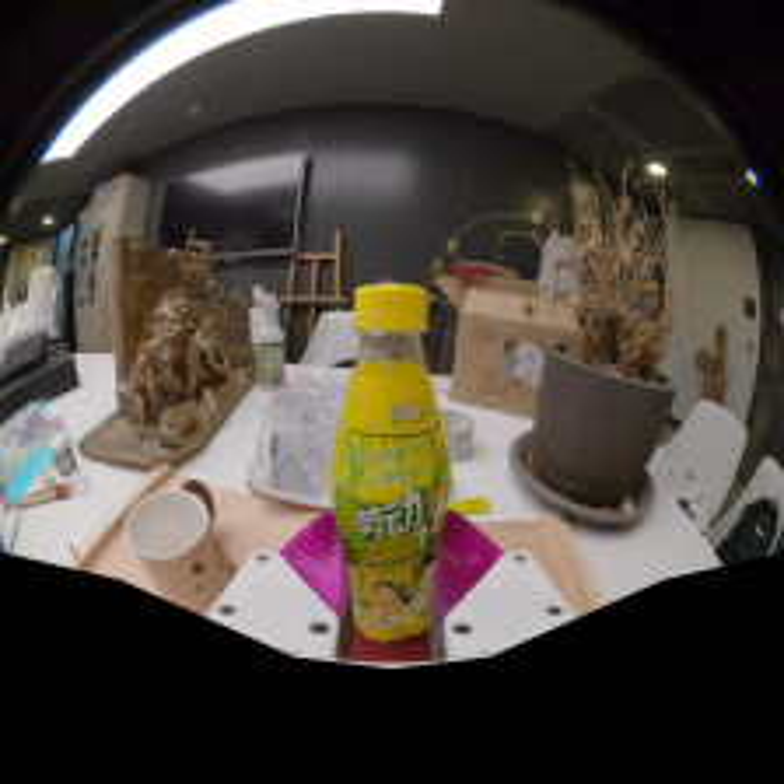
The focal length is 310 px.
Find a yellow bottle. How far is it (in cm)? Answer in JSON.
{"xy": [390, 477], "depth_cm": 10.8}
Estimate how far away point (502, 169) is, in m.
1.947
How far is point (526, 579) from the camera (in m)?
0.080
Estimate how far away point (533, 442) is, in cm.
43.2
